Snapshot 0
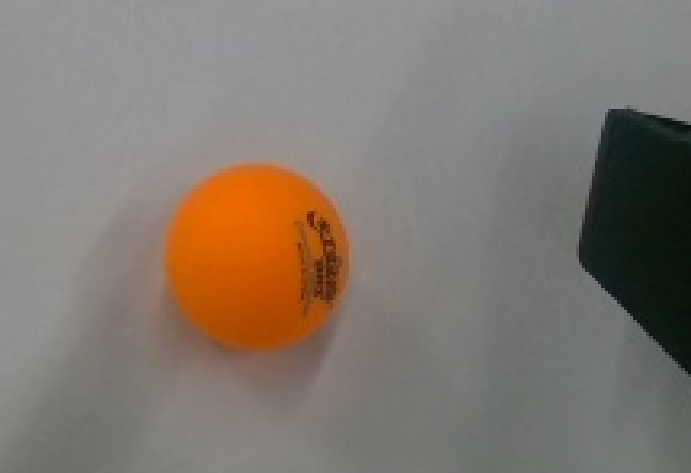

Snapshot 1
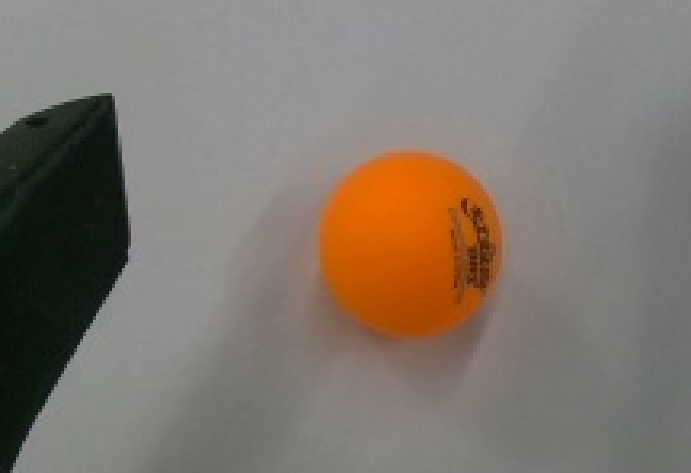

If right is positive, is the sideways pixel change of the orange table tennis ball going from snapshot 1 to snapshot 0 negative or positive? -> Negative
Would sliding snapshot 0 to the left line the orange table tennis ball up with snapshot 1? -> No
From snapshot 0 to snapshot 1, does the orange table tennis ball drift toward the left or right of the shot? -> Right
